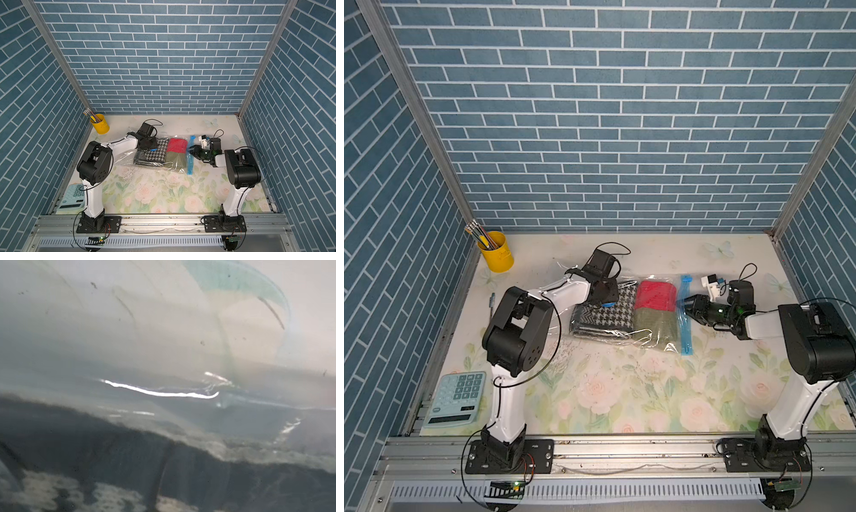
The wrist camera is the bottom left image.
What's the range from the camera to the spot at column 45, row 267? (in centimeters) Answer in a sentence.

Looking through the camera, the spot at column 45, row 267 is about 12.1 cm away.

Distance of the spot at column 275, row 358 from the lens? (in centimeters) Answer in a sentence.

Along the camera's viewing axis, the spot at column 275, row 358 is 15.0 cm out.

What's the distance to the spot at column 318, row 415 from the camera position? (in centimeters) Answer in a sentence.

The spot at column 318, row 415 lies at roughly 15.2 cm from the camera.

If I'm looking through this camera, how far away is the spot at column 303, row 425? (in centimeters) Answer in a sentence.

The spot at column 303, row 425 lies at roughly 14.7 cm from the camera.

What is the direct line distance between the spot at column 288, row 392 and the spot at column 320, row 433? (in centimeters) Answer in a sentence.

A straight line from the spot at column 288, row 392 to the spot at column 320, row 433 would be 2.5 cm long.

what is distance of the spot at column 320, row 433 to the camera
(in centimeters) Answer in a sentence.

Relative to the camera, the spot at column 320, row 433 sits at a depth of 15.0 cm.

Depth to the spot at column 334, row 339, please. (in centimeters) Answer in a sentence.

From the lens, the spot at column 334, row 339 is about 16.4 cm away.

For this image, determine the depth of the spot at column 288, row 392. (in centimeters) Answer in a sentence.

The spot at column 288, row 392 sits 14.8 cm from the camera.

